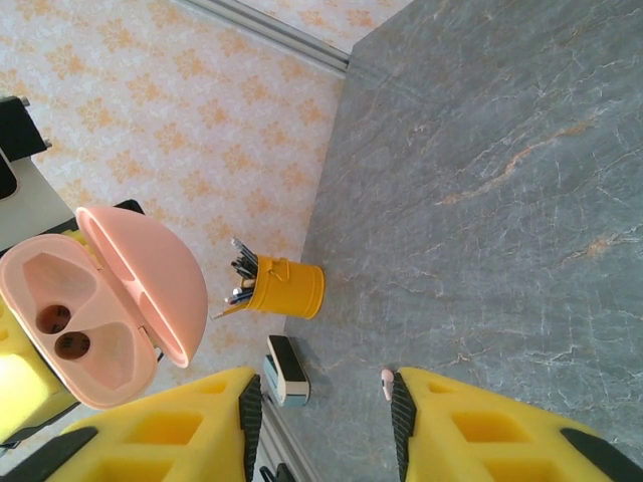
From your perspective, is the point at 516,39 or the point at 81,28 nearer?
the point at 516,39

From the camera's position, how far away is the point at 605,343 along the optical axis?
0.842 ft

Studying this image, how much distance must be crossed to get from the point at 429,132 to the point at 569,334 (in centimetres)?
29.0

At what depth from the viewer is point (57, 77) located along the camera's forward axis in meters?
0.64

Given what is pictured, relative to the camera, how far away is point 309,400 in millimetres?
606

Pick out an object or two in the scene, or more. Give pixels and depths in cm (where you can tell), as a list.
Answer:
- open case [90,311]: 9.6 cm
- small block [285,369]: 63.4 cm
- tiny pink earbud [387,384]
- yellow pencil cup [285,285]: 61.6 cm

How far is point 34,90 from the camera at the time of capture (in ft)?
2.08

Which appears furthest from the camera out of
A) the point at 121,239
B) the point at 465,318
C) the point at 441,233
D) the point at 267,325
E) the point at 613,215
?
the point at 267,325

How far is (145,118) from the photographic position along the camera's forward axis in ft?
2.30

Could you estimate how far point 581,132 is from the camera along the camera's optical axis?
0.30 metres

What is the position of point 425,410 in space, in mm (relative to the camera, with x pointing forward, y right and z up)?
(69, 18, -31)

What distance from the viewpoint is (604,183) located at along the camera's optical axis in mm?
280

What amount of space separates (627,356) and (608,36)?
24.0 centimetres

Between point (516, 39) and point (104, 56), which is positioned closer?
point (516, 39)

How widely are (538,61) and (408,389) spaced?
15.10 inches

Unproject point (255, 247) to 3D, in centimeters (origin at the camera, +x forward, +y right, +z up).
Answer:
(80.6, -14.3, -2.0)

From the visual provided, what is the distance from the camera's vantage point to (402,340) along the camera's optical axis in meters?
0.44

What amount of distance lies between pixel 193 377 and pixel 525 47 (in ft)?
2.50
